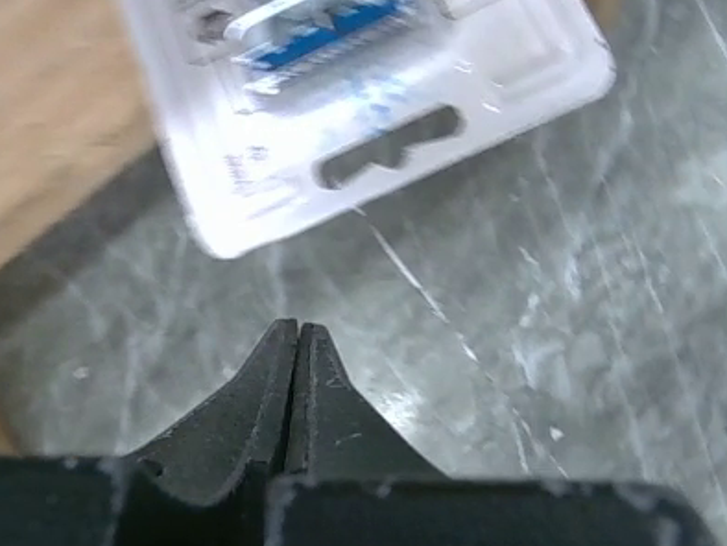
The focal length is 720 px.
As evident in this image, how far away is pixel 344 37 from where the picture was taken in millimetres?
169

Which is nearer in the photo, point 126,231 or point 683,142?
point 683,142

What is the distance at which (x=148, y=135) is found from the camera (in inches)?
7.34

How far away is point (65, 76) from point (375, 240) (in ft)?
0.726

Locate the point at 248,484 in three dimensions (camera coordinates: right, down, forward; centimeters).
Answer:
(-1.1, 2.1, 7.1)

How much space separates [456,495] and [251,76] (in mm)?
155

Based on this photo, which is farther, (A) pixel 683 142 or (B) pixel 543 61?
(A) pixel 683 142

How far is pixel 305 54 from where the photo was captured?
170mm

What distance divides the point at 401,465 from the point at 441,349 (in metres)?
0.296

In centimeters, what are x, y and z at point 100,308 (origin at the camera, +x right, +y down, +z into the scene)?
(-15.1, 2.1, 40.8)

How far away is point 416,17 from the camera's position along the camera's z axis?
173 millimetres

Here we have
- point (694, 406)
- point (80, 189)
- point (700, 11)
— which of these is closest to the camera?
point (80, 189)

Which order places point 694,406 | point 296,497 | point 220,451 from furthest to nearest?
1. point 694,406
2. point 220,451
3. point 296,497

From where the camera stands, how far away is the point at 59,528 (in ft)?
0.104

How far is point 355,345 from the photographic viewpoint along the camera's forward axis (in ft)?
1.247

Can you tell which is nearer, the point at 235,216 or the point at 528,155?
the point at 235,216

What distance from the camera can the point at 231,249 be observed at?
6.72 inches

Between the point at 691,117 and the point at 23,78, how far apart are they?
1.050 feet

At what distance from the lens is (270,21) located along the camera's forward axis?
175 millimetres

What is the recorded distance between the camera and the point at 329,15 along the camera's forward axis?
0.555 feet

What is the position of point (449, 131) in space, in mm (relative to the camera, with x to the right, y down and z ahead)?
(20, -33, 168)

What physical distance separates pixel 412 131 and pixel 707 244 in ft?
0.819

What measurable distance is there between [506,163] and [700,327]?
0.125 metres
